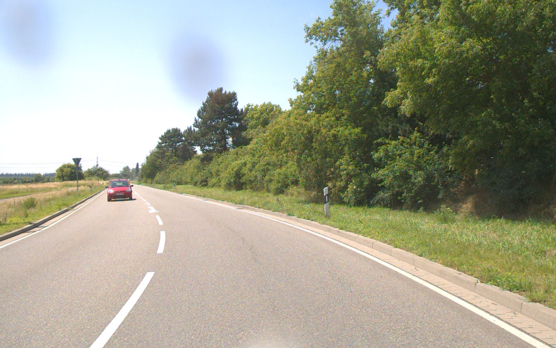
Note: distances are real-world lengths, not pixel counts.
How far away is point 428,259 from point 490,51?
9002 mm

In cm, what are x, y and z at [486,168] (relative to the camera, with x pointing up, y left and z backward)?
(16, -691, -1652)

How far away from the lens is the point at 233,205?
1027 inches

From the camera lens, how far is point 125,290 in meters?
7.10

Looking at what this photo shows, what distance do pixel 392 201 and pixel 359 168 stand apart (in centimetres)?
247

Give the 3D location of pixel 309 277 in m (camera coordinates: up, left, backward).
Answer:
(-1.50, -0.48, -7.69)

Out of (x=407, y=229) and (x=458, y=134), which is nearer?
(x=407, y=229)

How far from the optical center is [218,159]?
6201 cm

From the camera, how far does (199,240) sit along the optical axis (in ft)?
39.6

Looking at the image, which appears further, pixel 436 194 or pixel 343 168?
pixel 343 168

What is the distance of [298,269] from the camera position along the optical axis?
26.9 feet

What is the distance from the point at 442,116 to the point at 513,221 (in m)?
3.62

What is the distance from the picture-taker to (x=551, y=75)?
13.0m

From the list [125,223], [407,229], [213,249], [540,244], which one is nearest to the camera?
[540,244]

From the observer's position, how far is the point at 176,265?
8783mm

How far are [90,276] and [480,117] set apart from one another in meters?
11.6

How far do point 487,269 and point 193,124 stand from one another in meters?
64.4

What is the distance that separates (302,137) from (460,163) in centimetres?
892

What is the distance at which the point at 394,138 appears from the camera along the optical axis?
21.6 m

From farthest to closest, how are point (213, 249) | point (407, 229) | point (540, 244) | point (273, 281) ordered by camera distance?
point (407, 229) → point (213, 249) → point (540, 244) → point (273, 281)

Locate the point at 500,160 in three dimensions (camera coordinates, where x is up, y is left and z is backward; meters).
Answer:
(0.39, -6.94, -15.55)

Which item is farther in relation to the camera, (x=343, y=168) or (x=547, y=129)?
(x=343, y=168)

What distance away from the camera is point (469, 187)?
17.9 meters
